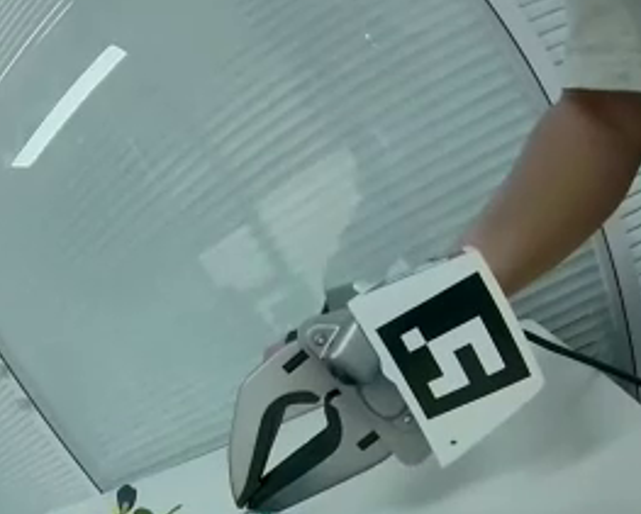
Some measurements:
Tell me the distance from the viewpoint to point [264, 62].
0.529 metres
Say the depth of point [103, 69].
0.546 metres
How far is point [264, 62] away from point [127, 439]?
0.712 metres
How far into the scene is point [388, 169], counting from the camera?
0.530 metres
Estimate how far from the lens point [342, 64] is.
0.521 metres
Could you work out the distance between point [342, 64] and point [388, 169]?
0.157 metres
